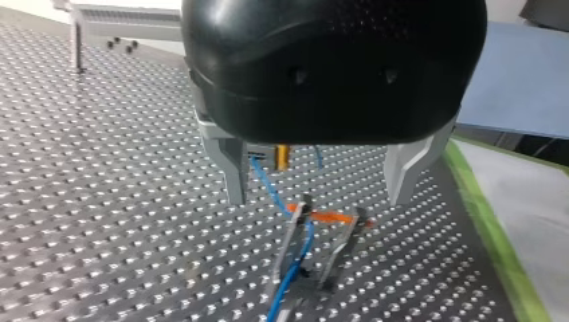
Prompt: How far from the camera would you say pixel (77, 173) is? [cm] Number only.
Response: 39.1

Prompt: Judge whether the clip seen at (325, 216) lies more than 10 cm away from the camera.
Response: yes

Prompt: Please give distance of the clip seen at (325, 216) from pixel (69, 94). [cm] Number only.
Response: 44.9

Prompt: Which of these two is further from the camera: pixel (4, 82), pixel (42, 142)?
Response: pixel (4, 82)

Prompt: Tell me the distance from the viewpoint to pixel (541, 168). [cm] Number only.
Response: 75.2

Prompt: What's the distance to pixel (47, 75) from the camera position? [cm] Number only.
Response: 52.5

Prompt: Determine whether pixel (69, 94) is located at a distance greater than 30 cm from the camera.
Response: yes

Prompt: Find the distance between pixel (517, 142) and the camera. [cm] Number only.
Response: 127.8

